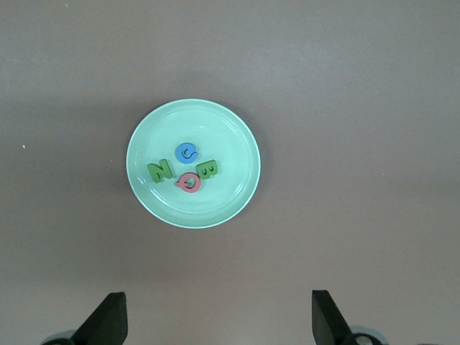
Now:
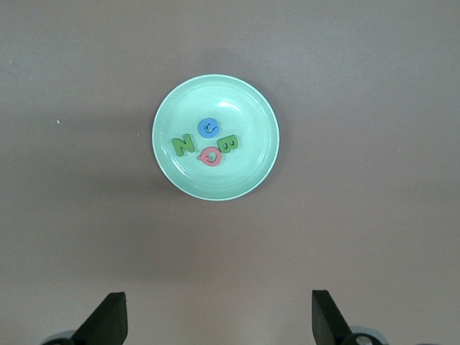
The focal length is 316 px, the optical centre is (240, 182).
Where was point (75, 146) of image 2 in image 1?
[44, 173]
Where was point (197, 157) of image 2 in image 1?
[175, 183]
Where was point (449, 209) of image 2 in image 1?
[432, 230]
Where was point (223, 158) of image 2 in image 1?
[202, 184]
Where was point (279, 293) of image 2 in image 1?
[263, 318]
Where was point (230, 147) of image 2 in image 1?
[209, 172]
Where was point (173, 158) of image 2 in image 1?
[149, 185]
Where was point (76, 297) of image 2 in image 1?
[50, 329]
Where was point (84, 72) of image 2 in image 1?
[51, 95]
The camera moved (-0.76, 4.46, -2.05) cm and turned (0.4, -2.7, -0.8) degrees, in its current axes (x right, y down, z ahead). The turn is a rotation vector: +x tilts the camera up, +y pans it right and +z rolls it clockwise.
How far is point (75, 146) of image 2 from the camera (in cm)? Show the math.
Same point in image 1: (44, 173)
Lens distortion: small
Without the rotation = (44, 173) rotated by (-0.4, 2.7, 0.8) degrees = (64, 173)
Shift in y = 173 − 146 = 27 px
Pixels from centre = 173 − 182 = -9 px
Depth = (focal length × move down − pixels from centre × move ahead) ÷ shift = (316 × 4.46 − (-9) × (-2.05)) ÷ 27 = (1409.36 − 18.45) ÷ 27 = 1390.91 ÷ 27 = 51.5 cm
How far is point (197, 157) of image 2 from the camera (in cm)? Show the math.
Same point in image 1: (175, 183)
Lens distortion: small
Without the rotation = (175, 183) rotated by (-0.4, 2.7, 0.8) degrees = (190, 184)
Shift in y = 184 − 157 = 27 px
Pixels from centre = 184 − 182 = 2 px
Depth = (focal length × move down − pixels from centre × move ahead) ÷ shift = (316 × 4.46 − 2 × (-2.05)) ÷ 27 = (1409.36 − (-4.1)) ÷ 27 = 1413.46 ÷ 27 = 52.4 cm
